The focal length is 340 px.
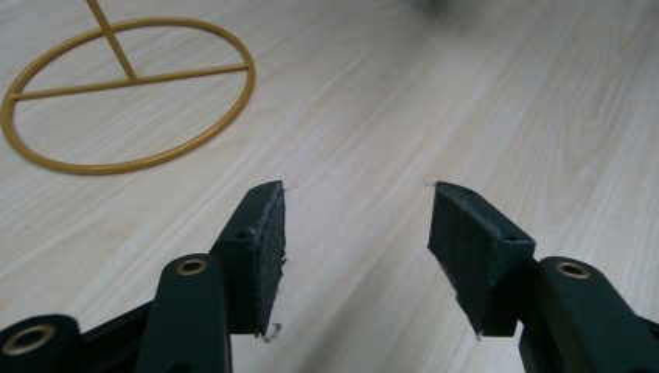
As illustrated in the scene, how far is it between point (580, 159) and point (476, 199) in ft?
0.53

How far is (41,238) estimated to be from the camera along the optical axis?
0.17m

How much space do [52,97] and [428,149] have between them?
250 millimetres

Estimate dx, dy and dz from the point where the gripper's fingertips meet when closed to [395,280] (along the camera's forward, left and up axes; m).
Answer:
(0.045, -0.021, -0.036)

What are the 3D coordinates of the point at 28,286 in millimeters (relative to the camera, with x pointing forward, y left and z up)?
(153, 137, -46)

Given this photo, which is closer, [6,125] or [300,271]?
[300,271]

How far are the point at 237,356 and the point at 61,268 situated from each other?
0.315 feet

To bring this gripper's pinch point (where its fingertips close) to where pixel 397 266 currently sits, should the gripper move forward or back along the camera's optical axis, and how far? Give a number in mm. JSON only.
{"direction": "forward", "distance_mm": 49}

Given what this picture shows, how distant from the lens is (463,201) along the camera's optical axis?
0.09 meters

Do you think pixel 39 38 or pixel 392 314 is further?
pixel 39 38

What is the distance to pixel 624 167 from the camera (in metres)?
0.20

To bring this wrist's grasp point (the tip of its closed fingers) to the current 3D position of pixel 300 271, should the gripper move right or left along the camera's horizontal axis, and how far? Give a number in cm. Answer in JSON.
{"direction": "left", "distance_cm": 2.3}

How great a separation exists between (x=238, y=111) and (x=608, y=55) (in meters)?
0.29

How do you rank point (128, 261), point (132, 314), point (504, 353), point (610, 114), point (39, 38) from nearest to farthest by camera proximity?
point (132, 314)
point (504, 353)
point (128, 261)
point (610, 114)
point (39, 38)

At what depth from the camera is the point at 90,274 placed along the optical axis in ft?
0.51

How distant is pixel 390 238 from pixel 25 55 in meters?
0.30

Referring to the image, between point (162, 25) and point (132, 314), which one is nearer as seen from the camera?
point (132, 314)

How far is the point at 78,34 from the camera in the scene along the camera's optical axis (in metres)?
0.26

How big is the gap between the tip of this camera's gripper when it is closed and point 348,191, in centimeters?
7.3

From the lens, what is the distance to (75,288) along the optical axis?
153 millimetres

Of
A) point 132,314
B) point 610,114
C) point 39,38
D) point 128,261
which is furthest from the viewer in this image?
point 39,38

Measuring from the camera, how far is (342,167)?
19.6 centimetres

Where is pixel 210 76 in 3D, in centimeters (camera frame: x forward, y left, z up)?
(24.0, 8.5, 7.8)

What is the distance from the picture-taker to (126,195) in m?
0.18

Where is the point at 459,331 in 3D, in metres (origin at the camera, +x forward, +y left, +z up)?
(0.145, -0.056, -0.063)

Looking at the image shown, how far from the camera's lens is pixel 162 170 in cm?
19.2

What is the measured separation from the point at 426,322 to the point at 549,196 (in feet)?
0.34
